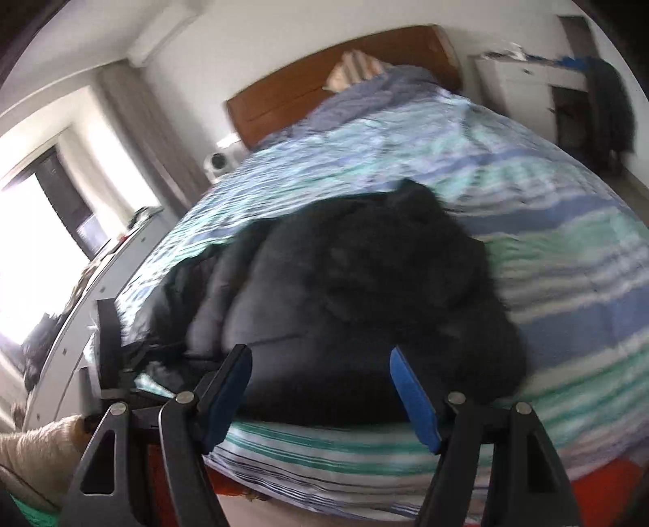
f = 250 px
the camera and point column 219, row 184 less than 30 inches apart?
No
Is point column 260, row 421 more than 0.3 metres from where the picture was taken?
No
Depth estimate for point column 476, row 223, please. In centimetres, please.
About 28.3 centimetres
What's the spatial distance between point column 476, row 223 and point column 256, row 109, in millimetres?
About 1922 millimetres
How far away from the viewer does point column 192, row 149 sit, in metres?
About 2.026 metres
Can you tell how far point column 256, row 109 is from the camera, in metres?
About 1.556 metres
